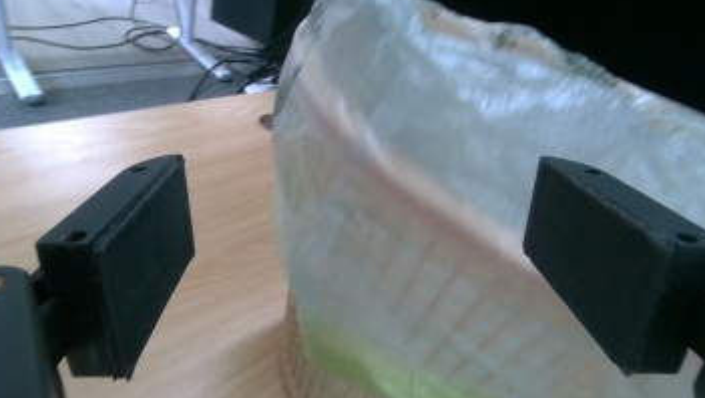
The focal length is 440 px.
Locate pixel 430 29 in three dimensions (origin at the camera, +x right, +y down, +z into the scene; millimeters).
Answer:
(54, -119, 305)

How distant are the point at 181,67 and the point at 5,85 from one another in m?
0.676

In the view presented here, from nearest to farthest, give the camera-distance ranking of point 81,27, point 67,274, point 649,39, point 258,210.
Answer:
point 67,274
point 258,210
point 649,39
point 81,27

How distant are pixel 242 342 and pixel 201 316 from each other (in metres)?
0.041

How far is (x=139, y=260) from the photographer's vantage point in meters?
0.083

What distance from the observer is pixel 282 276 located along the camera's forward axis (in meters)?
0.421

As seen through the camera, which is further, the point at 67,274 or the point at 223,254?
the point at 223,254

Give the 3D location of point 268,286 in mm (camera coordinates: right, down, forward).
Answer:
(-79, 82, 407)

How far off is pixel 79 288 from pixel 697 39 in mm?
1265

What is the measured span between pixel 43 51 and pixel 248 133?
1.674 m

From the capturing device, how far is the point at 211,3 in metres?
2.154

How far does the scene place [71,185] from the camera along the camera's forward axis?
1.385 ft

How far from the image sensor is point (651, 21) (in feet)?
3.424

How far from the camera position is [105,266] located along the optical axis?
72 millimetres

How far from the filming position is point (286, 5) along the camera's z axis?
6.234ft

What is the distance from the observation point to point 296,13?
1945 millimetres

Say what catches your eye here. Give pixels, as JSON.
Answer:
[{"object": "plastic liner bag", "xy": [515, 121]}]

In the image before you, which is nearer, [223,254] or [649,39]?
[223,254]
